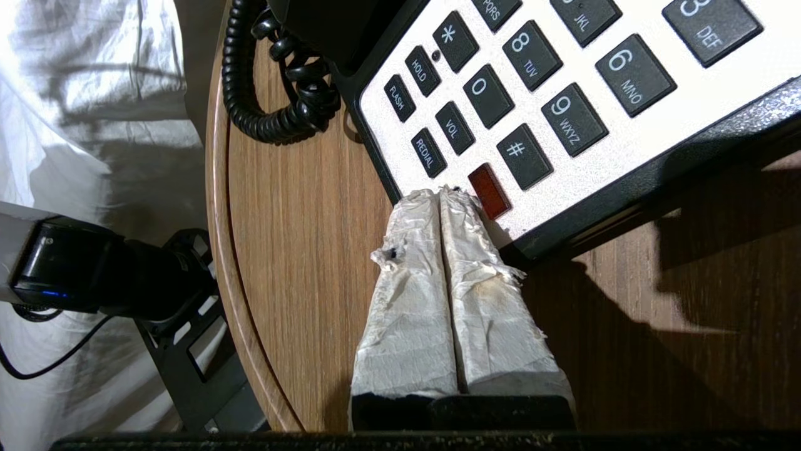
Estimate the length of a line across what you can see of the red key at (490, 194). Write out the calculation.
Actual size: about 1.5 cm
Edges: (477, 169), (501, 214)
Apparent size = sqrt((501 - 477)^2 + (214 - 169)^2) = 51 px
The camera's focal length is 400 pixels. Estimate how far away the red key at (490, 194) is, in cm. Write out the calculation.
Depth = focal length * actual size / apparent size = 400 * 1.5 / 51 = 11.8 cm
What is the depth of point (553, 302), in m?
0.148
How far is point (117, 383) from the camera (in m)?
0.663
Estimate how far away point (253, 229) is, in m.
0.252
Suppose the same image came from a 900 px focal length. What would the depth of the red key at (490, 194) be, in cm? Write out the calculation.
Depth = focal length * actual size / apparent size = 900 * 1.5 / 51 = 26.5 cm
